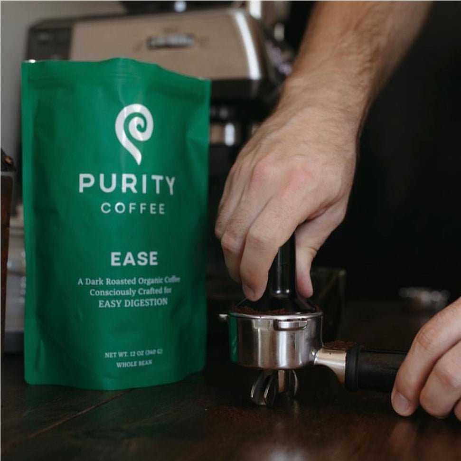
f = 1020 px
(1) i need the depth for the green coffee bag at (115, 222)
Report lengths in cm. Answer in a sentence.
Solution: The estimated depth of the green coffee bag at (115, 222) from the camera is 71.0 cm.
(2) Give me the depth of the surface at (46, 358). Report lengths in cm. Tell me briefly.
Solution: The camera depth at the surface at (46, 358) is 73.1 cm.
(3) Give me the depth of the surface at (253, 174). Report lengths in cm. Answer in a sentence.
Solution: From the lens, the surface at (253, 174) is about 68.5 cm away.
